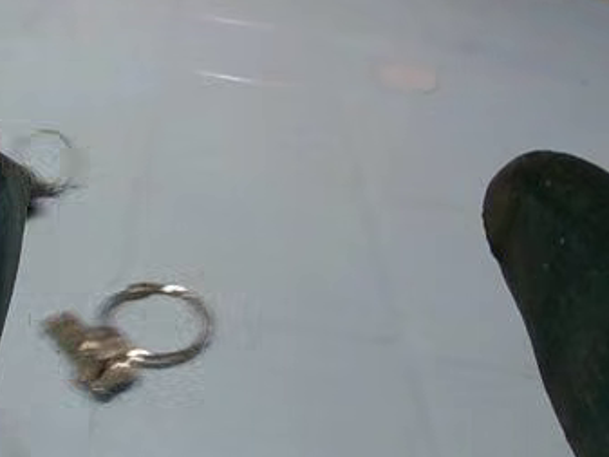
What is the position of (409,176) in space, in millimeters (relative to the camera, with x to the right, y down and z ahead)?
(55, -29, 406)

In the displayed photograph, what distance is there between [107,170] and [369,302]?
0.146m

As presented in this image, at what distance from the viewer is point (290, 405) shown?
0.853 ft

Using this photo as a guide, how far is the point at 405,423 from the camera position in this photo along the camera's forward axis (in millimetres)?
263

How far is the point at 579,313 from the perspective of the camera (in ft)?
0.286

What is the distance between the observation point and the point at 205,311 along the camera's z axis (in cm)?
28.9

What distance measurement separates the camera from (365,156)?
16.38 inches

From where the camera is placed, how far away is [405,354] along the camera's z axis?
29.0 centimetres

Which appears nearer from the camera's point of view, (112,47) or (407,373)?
(407,373)

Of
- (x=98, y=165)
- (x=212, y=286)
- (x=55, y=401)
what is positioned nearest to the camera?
(x=55, y=401)

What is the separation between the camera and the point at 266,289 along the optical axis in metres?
0.307

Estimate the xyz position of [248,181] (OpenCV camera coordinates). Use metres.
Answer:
(-0.029, -0.024, 0.374)

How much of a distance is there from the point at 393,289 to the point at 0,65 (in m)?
0.291

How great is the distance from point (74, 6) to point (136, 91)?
0.535 ft

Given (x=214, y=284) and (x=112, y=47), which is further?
(x=112, y=47)

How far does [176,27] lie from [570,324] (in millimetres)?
499

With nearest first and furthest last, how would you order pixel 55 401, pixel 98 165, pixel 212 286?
pixel 55 401, pixel 212 286, pixel 98 165

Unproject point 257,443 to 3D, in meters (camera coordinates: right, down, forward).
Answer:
(-0.016, 0.068, 0.245)

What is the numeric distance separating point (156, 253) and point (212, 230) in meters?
0.032

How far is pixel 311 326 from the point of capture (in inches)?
11.56

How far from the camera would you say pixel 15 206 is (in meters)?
0.094

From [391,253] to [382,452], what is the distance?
110 millimetres

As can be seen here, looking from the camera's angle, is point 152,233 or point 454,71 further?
point 454,71
